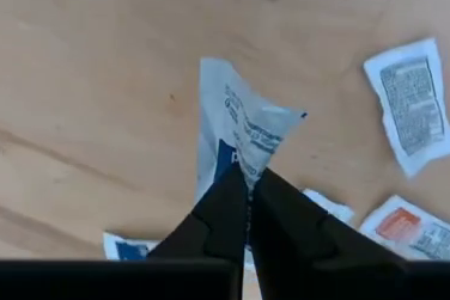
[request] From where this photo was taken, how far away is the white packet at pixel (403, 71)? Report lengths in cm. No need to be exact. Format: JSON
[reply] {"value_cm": 18}
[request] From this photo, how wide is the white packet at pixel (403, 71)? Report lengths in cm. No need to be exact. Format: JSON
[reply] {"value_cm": 3}
